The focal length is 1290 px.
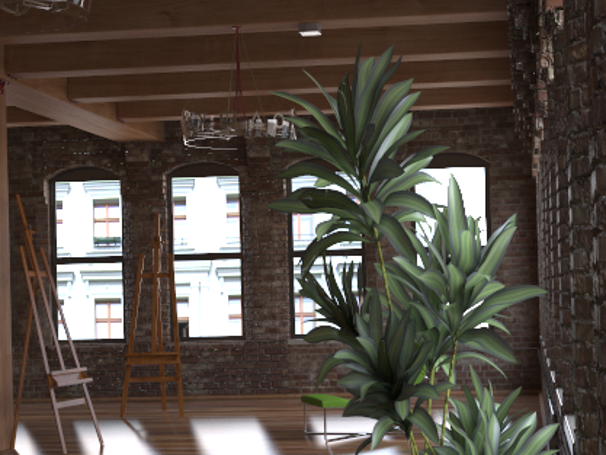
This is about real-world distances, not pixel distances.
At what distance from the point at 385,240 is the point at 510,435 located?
10.5 metres

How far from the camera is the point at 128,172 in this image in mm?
15552

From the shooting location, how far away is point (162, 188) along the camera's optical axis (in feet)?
51.1

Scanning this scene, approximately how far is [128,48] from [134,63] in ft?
0.43

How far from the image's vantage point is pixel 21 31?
5186 mm

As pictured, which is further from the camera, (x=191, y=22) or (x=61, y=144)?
(x=61, y=144)

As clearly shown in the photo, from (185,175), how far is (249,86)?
388 cm

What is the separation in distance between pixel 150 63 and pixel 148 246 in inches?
206

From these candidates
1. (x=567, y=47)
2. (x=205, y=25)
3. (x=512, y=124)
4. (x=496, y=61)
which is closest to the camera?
(x=567, y=47)

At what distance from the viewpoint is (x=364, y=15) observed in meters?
8.89

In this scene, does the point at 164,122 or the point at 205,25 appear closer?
the point at 205,25

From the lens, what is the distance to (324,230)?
4.17m

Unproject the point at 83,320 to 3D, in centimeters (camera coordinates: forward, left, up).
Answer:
(1588, 267, -114)

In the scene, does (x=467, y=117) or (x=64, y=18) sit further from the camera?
(x=467, y=117)

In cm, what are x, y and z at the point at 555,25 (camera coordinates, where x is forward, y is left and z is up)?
(617, -122, 97)

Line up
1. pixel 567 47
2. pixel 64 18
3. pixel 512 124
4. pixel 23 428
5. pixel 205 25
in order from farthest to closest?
pixel 512 124
pixel 23 428
pixel 205 25
pixel 64 18
pixel 567 47

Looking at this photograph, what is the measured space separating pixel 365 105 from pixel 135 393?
11.7 meters

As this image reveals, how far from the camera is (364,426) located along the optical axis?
11.8 m

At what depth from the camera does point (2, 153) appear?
36.2ft

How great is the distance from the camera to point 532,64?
28.5ft

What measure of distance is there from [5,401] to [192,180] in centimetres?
540

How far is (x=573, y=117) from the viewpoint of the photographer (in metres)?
4.28

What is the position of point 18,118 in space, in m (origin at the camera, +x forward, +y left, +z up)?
(13.94, 3.01, 1.15)
